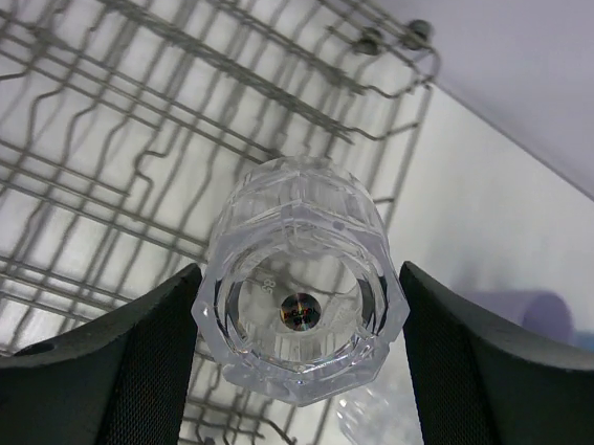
Operator: What depth does the camera see point (63, 78) at (cm)?
Robot: 36.5 centimetres
Operator: How far back from the lens is point (106, 89) (cm)?
Robot: 37.8 centimetres
Operator: Give me the depth of point (118, 110). Measure in cm.
Robot: 37.9 centimetres
Operator: Point (309, 377) further away than point (392, 186)? True or false?
Robot: false
Operator: depth from camera for point (441, 80)
Measure in cm.
Robot: 52.6 centimetres
Operator: Roughly how far is point (118, 110) from point (392, 186) in the actual scene (cm)?
Robot: 31.0 centimetres
